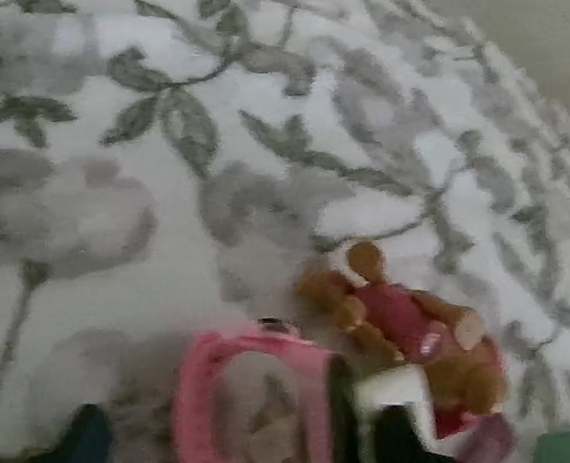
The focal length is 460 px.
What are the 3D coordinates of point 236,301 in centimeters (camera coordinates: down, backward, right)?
(2.2, -14.2, -1.5)

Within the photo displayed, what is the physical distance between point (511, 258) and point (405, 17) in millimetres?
172

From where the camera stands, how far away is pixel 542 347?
20.6 cm

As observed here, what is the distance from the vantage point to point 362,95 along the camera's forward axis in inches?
8.27

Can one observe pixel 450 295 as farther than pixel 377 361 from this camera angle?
Yes

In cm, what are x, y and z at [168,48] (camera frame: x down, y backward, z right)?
(-7.6, -17.3, -4.6)

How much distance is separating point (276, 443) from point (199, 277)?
5.7 centimetres

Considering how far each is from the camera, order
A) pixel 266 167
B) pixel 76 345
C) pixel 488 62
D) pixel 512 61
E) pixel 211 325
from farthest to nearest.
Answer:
pixel 512 61 → pixel 488 62 → pixel 266 167 → pixel 211 325 → pixel 76 345

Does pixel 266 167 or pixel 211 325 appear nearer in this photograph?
pixel 211 325

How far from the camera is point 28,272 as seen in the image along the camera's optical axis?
0.12m

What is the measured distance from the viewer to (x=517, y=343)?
19.6 centimetres

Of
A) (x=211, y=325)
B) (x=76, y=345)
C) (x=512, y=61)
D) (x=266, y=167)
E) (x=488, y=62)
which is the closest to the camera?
(x=76, y=345)

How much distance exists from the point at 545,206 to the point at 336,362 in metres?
0.23

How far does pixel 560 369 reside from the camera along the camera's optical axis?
8.21 inches

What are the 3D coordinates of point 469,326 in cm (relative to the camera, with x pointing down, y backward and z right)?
(2.4, -11.6, 5.1)

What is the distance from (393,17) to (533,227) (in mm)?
156

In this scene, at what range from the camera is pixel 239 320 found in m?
0.14

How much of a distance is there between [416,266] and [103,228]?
121mm

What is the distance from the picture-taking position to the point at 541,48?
35.5 centimetres

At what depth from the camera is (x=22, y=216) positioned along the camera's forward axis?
0.12 m

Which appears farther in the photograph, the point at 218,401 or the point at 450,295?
the point at 450,295

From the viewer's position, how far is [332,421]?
9.3cm

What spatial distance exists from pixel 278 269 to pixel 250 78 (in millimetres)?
85
